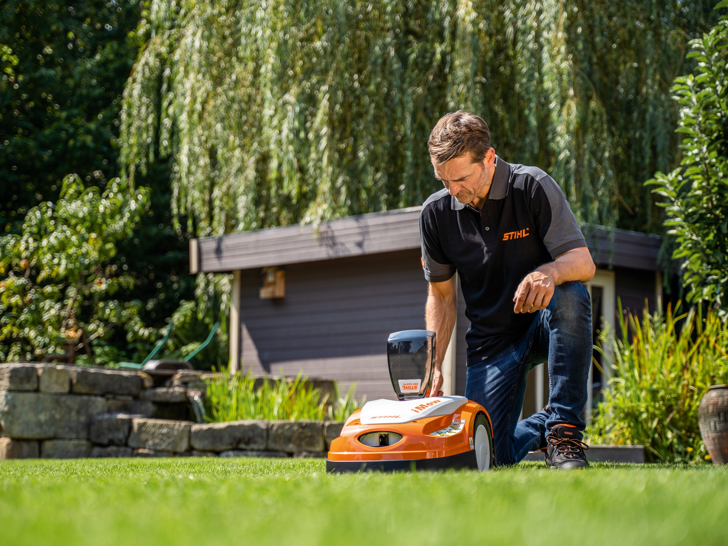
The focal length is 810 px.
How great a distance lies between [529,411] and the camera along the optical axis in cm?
943

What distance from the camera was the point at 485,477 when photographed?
2246 millimetres

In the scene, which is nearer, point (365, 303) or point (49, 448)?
point (49, 448)

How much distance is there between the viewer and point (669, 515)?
1.55 metres

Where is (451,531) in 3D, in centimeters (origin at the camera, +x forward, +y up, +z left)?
(140, -44, -15)

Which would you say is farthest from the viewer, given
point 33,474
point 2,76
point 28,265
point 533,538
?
point 2,76

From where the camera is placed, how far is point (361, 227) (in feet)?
25.6

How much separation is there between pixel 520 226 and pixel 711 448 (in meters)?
2.28

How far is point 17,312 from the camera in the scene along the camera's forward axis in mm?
11230

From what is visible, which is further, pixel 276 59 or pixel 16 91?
pixel 16 91

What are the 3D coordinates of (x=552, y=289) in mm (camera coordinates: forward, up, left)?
(2879, -59, -665)

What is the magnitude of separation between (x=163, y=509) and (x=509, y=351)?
2164 millimetres

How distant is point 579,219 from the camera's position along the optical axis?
25.1ft

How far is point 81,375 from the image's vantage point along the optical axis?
6939 mm

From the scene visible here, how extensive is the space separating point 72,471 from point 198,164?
6.64 meters

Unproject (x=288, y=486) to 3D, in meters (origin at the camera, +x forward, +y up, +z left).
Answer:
(2.10, -0.55, 0.19)

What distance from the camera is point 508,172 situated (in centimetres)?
346

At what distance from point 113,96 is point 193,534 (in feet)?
53.5

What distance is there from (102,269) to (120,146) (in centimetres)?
234

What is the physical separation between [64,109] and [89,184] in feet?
5.09

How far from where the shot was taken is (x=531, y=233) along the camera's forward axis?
3376 mm

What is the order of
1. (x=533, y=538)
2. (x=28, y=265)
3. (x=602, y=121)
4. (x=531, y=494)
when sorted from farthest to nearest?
(x=28, y=265) > (x=602, y=121) > (x=531, y=494) > (x=533, y=538)

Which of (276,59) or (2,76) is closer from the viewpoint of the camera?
(276,59)
